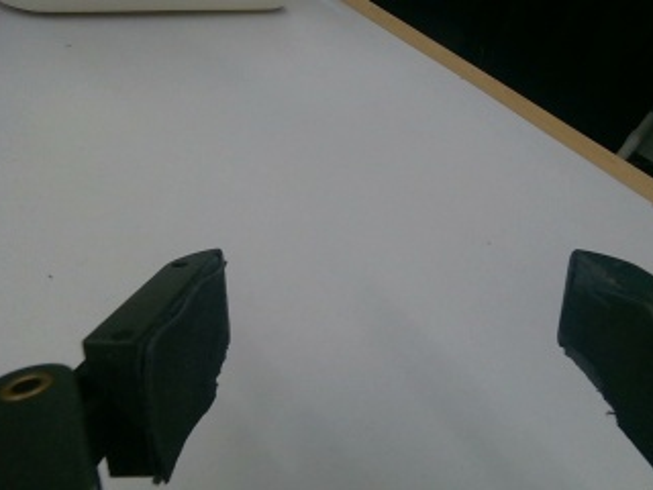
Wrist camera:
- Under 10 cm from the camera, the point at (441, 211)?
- Nope.
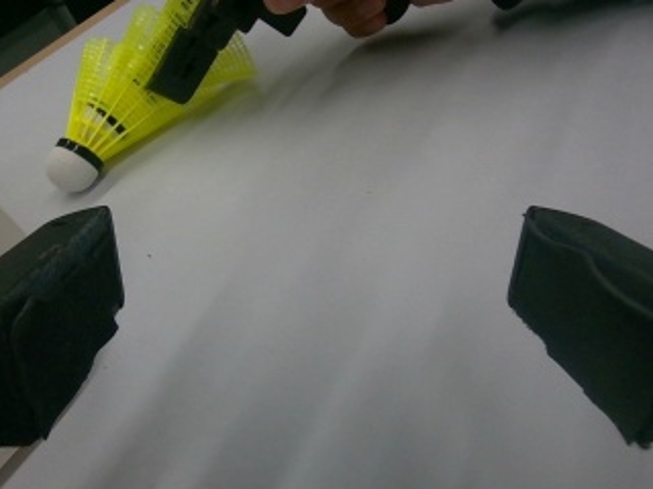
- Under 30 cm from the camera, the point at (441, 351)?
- Yep.
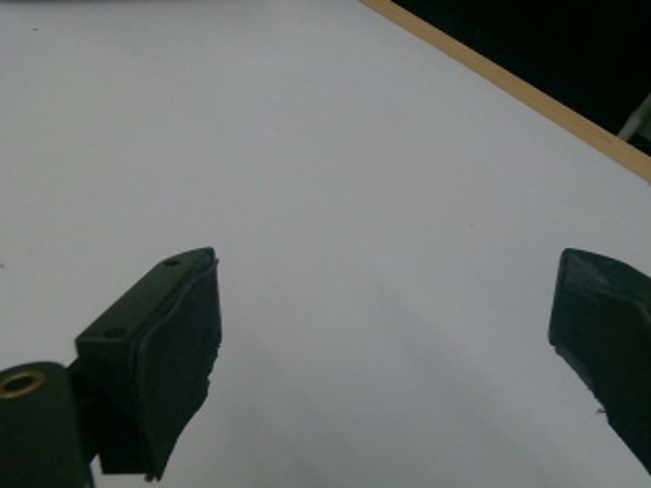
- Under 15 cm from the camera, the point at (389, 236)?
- Nope.
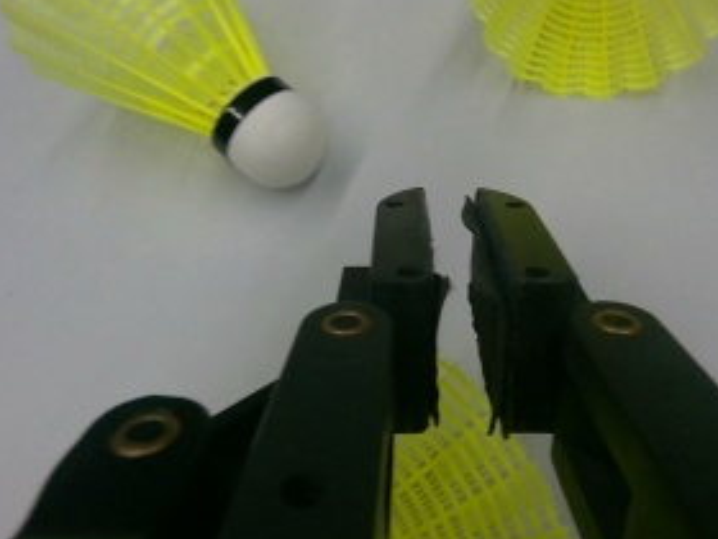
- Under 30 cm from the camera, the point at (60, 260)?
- Yep.
